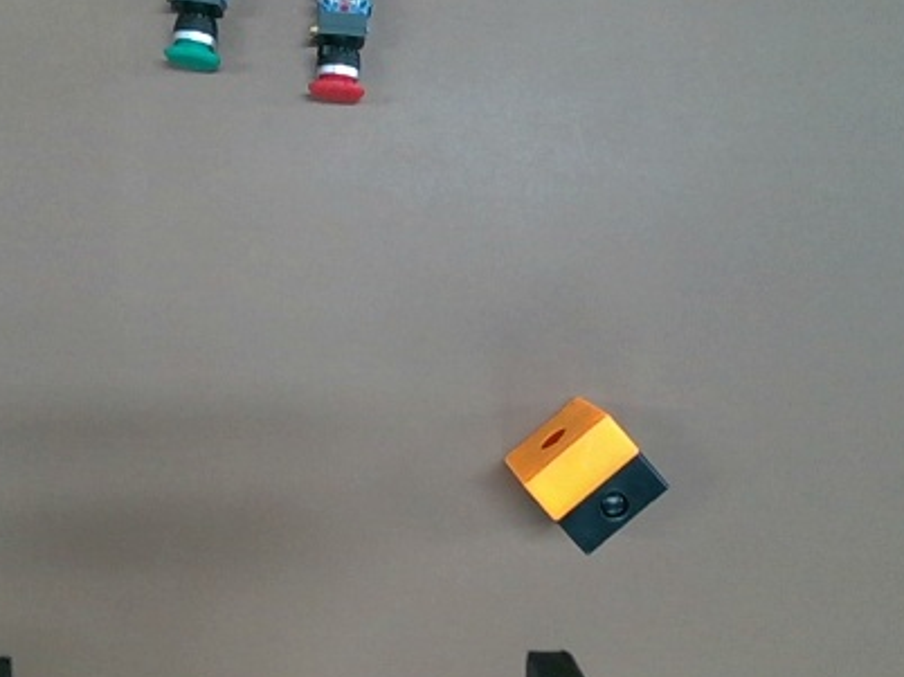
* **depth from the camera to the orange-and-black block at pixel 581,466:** 57 centimeters
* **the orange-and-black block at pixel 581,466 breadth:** 7 centimeters
